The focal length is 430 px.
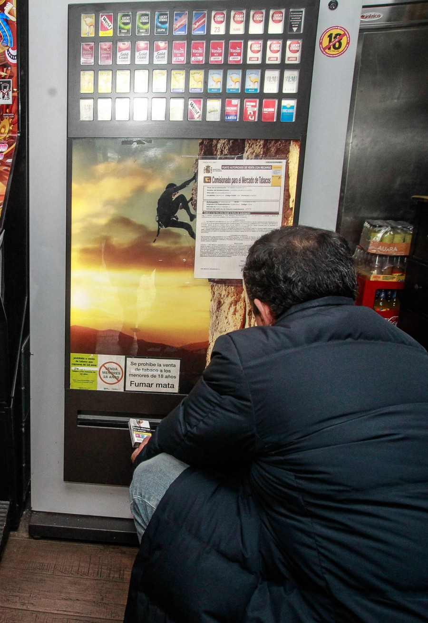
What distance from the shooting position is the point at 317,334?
817 mm

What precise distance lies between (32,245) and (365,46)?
2.55 meters

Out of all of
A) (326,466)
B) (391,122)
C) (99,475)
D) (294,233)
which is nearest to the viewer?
(326,466)

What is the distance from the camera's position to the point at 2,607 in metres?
1.35

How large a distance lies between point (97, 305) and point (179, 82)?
2.44 feet

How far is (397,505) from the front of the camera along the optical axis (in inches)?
28.1

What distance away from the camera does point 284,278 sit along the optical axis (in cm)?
92

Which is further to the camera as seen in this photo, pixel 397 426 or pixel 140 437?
pixel 140 437

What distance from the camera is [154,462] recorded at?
112cm

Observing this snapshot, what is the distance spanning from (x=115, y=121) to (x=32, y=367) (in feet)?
2.89

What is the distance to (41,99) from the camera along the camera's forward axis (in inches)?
53.0

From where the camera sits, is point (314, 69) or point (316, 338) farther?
point (314, 69)

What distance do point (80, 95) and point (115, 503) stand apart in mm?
1413

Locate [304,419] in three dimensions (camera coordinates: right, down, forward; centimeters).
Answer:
(16, 19, 75)

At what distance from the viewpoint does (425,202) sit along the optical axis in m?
2.79

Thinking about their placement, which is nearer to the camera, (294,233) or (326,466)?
(326,466)

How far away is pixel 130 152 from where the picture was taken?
1.34 meters

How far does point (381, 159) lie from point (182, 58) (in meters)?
2.06

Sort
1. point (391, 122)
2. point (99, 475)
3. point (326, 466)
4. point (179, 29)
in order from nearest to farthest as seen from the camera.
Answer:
point (326, 466)
point (179, 29)
point (99, 475)
point (391, 122)

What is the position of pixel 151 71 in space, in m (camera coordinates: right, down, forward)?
(-0.19, -0.72, 1.29)

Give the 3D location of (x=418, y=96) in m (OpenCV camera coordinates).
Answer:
(1.34, -1.42, 2.83)

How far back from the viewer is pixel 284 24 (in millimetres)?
1257

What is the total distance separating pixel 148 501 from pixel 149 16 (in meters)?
1.36
